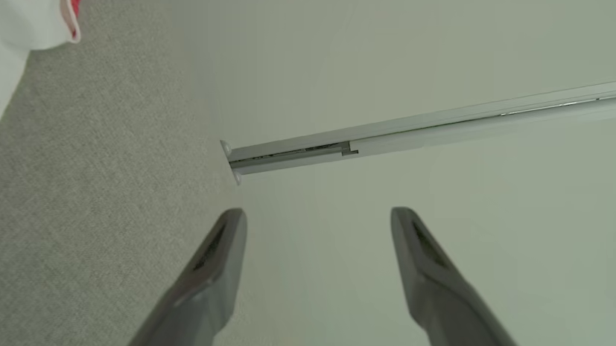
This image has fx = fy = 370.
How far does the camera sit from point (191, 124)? 33.8 cm.
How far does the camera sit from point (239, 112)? 74.5 cm.
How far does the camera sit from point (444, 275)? 7.7 cm.
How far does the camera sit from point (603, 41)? 62.2 cm.
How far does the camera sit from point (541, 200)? 79.5 cm.
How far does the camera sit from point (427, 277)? 7.7 cm.
